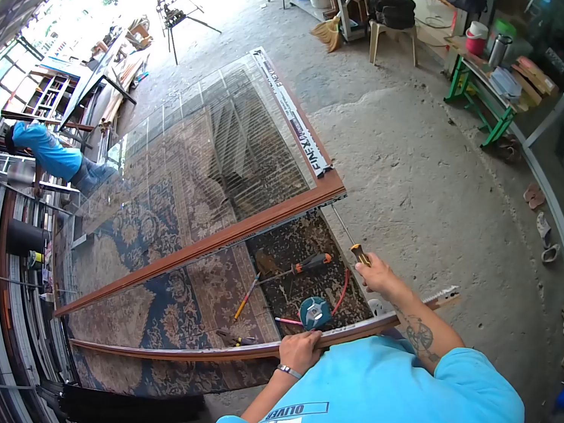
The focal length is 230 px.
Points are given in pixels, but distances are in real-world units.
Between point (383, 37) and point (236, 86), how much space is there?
1948 mm

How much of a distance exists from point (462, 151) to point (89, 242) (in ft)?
7.67

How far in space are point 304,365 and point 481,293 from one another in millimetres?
1337

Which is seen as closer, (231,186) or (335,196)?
(335,196)

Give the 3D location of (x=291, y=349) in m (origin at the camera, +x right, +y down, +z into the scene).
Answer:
(0.018, 0.289, 0.428)

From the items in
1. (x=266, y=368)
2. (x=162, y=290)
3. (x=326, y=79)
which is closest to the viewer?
(x=266, y=368)

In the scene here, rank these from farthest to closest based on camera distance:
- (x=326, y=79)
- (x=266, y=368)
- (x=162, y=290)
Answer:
(x=326, y=79) > (x=162, y=290) > (x=266, y=368)

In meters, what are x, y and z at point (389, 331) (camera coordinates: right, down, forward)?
(0.290, 0.329, 0.528)

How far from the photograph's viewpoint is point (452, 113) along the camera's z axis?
4.181 ft

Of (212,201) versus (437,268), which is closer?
(212,201)

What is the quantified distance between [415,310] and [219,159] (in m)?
0.71

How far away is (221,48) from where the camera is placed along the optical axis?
2.42 m

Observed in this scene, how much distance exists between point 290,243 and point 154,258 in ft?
1.68

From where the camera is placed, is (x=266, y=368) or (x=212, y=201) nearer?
(x=266, y=368)

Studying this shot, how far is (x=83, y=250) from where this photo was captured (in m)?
0.91

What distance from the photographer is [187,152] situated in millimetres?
840

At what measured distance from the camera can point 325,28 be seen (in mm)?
1799

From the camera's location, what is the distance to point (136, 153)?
1.00 meters

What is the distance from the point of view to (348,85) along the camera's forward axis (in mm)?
1640

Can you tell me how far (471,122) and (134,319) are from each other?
7.600ft

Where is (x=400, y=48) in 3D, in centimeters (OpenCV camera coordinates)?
(111.9, -156.6, 161.3)

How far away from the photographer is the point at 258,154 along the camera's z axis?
0.75m

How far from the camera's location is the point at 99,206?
38.53 inches
